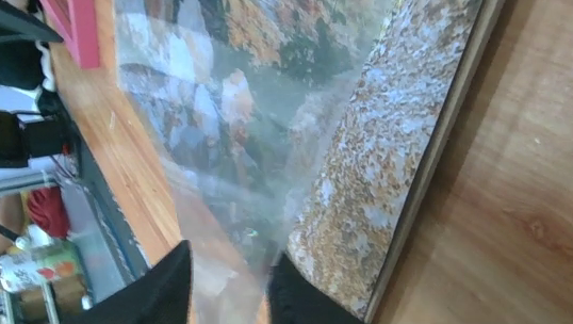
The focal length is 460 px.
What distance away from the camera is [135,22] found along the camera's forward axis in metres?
0.311

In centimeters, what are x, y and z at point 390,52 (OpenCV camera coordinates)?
(2.7, -2.8, 12.5)

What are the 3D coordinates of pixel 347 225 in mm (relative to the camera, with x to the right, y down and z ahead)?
(20, 21, 152)

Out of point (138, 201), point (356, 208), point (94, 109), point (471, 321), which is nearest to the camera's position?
point (471, 321)

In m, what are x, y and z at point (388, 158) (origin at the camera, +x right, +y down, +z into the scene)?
(0.028, -0.001, 0.130)

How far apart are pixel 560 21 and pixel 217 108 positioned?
0.153 meters

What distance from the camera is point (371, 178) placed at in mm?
137

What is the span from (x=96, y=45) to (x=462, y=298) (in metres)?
0.419

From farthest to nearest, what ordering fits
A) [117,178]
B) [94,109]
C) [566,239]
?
[94,109] > [117,178] > [566,239]

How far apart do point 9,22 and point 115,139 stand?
0.753 feet

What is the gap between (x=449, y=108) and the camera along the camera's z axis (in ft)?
0.366

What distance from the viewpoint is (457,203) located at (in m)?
0.121

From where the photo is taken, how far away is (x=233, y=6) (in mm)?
191

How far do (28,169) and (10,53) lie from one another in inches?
14.54

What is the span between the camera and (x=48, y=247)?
1.092 metres

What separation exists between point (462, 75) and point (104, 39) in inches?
15.01

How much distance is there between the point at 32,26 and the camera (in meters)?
0.230

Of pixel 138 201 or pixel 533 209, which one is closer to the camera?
pixel 533 209

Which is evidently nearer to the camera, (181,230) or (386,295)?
(386,295)

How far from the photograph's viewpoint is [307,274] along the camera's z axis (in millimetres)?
176

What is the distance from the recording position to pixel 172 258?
123 millimetres

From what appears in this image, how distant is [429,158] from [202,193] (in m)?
0.161

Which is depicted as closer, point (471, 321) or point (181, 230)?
point (471, 321)
